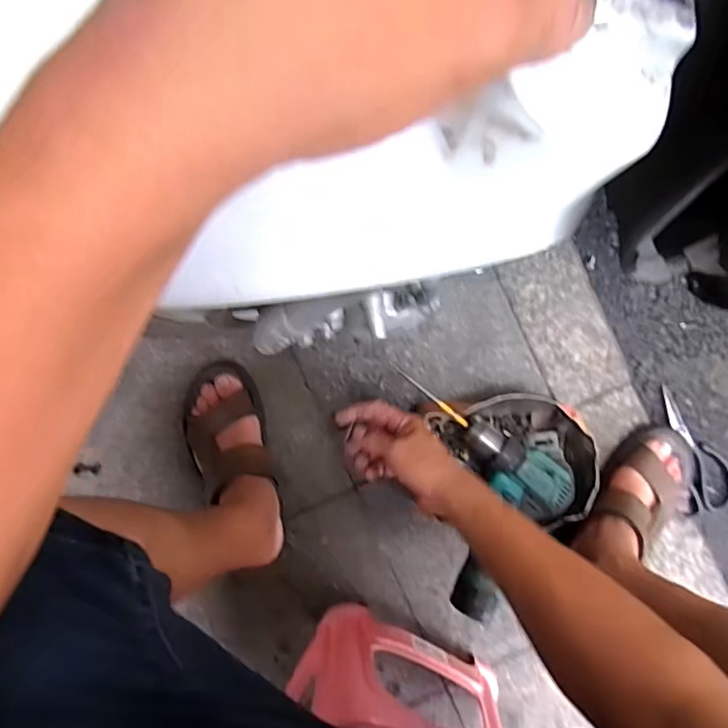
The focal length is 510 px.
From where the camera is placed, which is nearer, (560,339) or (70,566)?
(70,566)

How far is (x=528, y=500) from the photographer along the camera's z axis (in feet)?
1.948

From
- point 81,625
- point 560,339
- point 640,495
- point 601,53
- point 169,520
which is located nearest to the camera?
point 601,53

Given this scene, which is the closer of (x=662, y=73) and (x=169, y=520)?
(x=662, y=73)

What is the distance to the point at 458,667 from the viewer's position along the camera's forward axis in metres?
0.643

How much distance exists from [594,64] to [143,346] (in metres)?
0.640

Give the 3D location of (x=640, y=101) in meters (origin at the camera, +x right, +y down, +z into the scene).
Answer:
(0.096, -0.091, 0.177)

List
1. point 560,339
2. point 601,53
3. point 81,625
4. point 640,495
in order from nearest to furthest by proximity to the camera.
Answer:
point 601,53 < point 81,625 < point 640,495 < point 560,339

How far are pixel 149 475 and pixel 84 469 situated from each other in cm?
8.3

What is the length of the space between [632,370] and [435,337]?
10.82 inches

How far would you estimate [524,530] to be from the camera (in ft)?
1.347

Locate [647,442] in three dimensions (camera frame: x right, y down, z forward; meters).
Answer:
(0.369, 0.102, 0.664)

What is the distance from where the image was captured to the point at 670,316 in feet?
2.269

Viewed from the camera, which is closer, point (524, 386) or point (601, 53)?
point (601, 53)

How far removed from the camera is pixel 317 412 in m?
0.696

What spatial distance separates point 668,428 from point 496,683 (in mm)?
415

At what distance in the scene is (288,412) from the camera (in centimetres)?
69.6

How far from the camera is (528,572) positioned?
1.272ft

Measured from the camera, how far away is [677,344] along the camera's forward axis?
2.267ft

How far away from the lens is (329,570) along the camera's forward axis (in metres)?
0.685

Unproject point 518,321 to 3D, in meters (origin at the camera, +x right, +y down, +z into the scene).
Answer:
(0.212, -0.058, 0.700)

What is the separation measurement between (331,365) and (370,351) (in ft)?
0.188

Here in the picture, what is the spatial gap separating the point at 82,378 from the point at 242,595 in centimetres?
63.7
